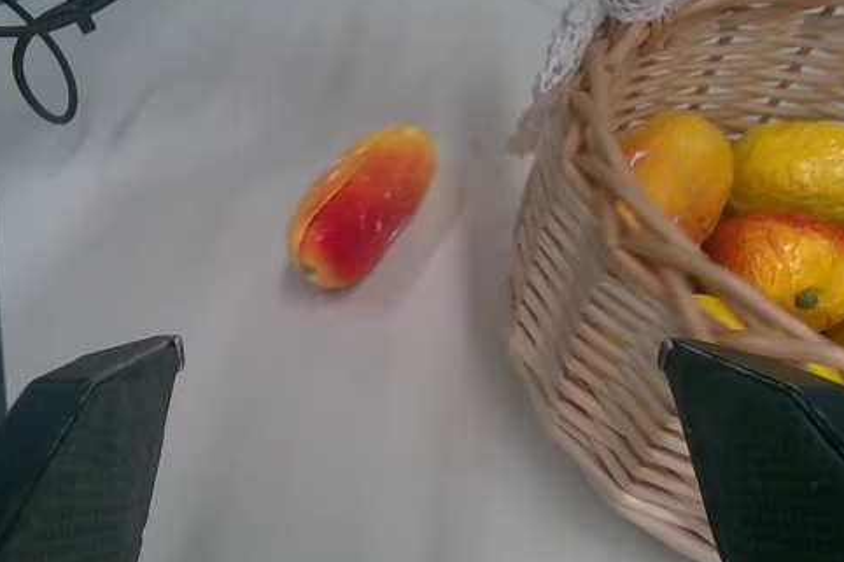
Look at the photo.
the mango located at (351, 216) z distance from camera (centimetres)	30.1
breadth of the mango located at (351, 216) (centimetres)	4.2
